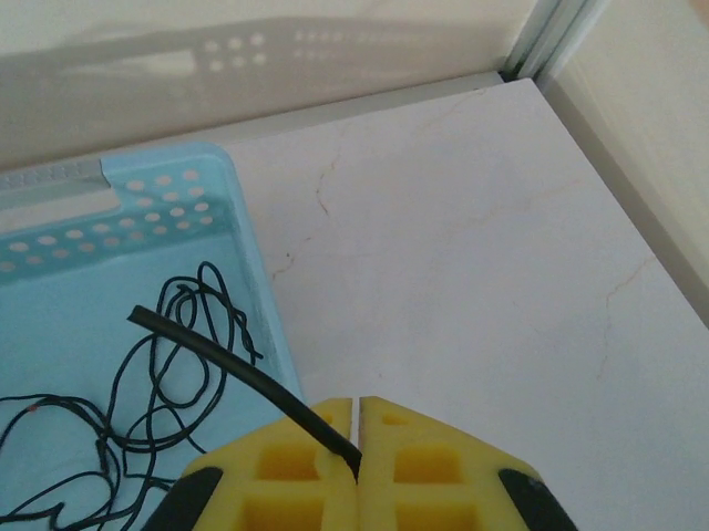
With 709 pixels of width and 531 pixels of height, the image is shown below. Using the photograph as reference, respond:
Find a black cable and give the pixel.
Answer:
[223,358]

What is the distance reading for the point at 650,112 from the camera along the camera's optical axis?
352mm

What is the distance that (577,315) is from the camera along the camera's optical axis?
0.318 m

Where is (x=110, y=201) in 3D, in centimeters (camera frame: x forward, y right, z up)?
(24.0, -13.4, 3.5)

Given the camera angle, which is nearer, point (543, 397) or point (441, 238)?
point (543, 397)

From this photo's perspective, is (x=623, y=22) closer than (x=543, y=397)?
No

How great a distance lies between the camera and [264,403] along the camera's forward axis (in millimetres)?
261

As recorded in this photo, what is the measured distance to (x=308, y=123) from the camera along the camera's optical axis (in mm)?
368

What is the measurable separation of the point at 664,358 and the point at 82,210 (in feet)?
1.297

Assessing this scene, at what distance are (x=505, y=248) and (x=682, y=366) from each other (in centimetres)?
15.1

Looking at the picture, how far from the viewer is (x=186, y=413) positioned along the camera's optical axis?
25.3 cm

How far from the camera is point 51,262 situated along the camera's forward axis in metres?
0.265

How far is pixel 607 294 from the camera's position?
329 mm

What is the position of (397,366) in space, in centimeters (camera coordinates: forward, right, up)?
(28.6, 2.9, -6.6)

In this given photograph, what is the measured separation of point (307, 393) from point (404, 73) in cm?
29.8

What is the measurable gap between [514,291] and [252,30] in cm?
26.5

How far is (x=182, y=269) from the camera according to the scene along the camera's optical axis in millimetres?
287

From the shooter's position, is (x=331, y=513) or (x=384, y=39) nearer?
(x=331, y=513)
